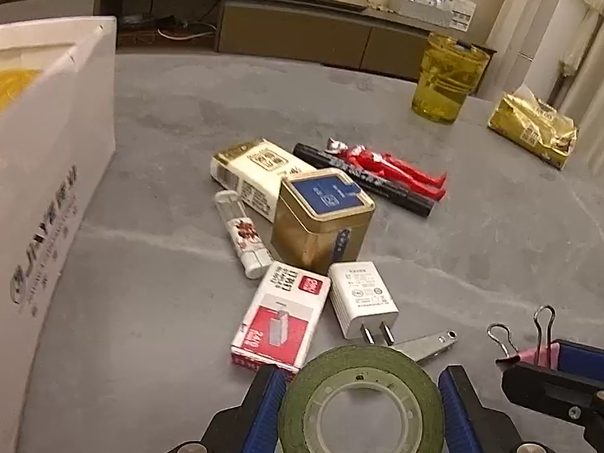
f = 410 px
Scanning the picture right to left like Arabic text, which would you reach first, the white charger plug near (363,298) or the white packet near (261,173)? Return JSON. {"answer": "the white charger plug"}
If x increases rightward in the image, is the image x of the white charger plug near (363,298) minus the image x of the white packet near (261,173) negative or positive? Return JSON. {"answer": "positive"}
